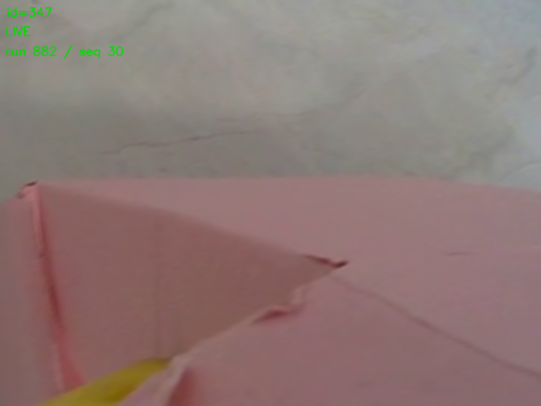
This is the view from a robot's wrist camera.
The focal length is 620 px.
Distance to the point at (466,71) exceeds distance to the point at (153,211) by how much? About 26.2 cm.
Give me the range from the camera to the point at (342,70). About 30.2 cm.
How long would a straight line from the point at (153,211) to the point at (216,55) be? About 16.3 cm.
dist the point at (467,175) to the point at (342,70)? About 8.4 cm.
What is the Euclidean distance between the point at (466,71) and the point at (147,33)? About 20.6 cm.
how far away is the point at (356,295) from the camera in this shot About 7.6 cm.
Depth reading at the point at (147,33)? About 23.9 cm.
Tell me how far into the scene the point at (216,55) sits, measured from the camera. About 25.6 cm.
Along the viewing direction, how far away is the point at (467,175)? About 32.5 cm.
